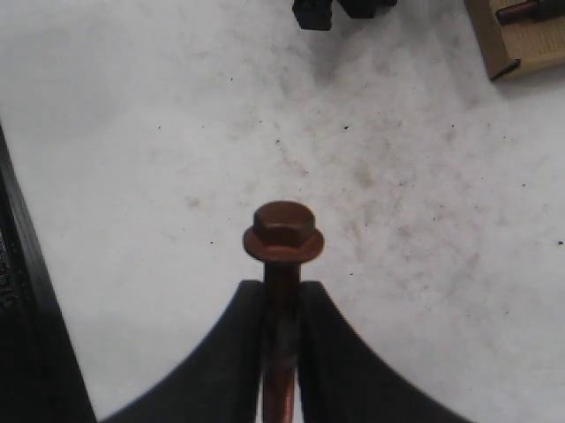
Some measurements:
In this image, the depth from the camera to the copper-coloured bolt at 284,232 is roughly 0.10 m.
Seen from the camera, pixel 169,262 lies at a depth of 0.33 m.
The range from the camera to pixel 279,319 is 0.11 m.
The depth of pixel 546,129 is 0.34 m.
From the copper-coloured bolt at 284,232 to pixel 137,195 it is 0.26 m.
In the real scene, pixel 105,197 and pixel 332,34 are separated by 0.22 m, point to point.
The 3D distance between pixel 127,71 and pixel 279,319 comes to 0.30 m.
